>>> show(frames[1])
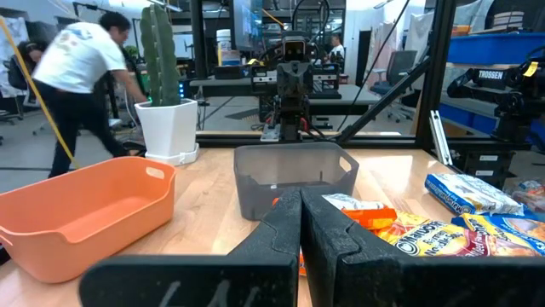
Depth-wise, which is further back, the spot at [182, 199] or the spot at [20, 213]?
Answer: Of the spot at [182, 199] and the spot at [20, 213], the more remote from the camera is the spot at [182, 199].
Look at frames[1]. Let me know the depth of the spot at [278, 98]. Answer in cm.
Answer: The range from the camera to the spot at [278, 98] is 70.7 cm.
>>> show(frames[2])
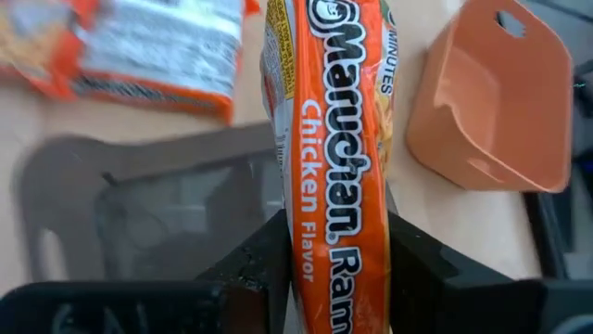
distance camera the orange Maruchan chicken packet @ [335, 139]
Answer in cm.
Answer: The camera is separated from the orange Maruchan chicken packet @ [335, 139] by 7.5 cm.
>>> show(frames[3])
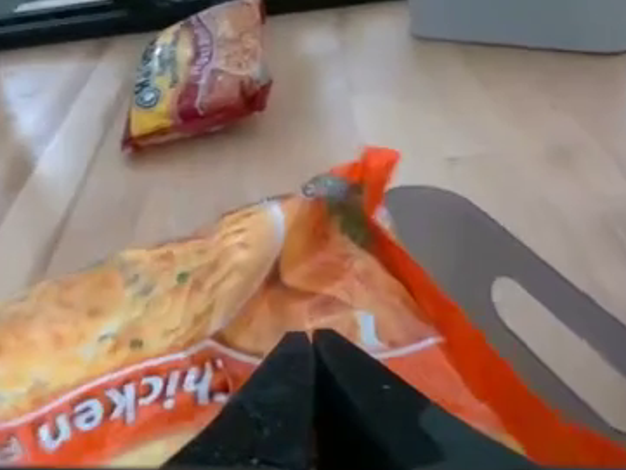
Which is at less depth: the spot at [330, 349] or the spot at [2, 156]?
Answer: Between the spot at [330, 349] and the spot at [2, 156], the lens is nearest to the spot at [330, 349].
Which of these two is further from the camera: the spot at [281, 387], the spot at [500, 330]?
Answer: Checking the spot at [281, 387] against the spot at [500, 330], the farther from the camera turns out to be the spot at [500, 330].
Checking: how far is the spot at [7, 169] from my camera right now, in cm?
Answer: Along the camera's viewing axis, the spot at [7, 169] is 39.5 cm out.
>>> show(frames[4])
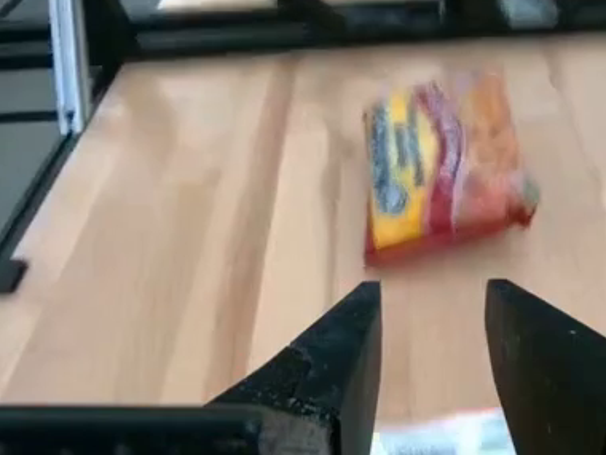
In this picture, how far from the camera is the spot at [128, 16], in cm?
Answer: The camera sees the spot at [128, 16] at a depth of 54.1 cm.
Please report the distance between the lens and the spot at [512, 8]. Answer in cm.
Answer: The z-distance from the camera to the spot at [512, 8] is 46.7 cm.
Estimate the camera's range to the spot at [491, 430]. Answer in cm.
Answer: From the lens, the spot at [491, 430] is about 22.1 cm away.
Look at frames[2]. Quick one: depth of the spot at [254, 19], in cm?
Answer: The photo places the spot at [254, 19] at a depth of 29.3 cm.
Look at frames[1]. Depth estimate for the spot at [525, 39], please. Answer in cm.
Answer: The distance between the lens and the spot at [525, 39] is 199.6 cm.
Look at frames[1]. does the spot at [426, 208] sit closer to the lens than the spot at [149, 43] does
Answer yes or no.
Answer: Yes.
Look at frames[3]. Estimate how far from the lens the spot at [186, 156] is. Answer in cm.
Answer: The spot at [186, 156] is at a depth of 38.7 cm.
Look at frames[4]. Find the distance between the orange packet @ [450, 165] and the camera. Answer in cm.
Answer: Along the camera's viewing axis, the orange packet @ [450, 165] is 31.9 cm out.
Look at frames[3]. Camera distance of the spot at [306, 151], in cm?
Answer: The distance from the camera to the spot at [306, 151] is 37.9 cm.
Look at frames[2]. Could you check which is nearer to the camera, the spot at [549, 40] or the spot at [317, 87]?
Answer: Between the spot at [549, 40] and the spot at [317, 87], the lens is nearest to the spot at [317, 87].
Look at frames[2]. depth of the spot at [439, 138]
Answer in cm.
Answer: From where the picture was taken, the spot at [439, 138] is about 27.1 cm away.
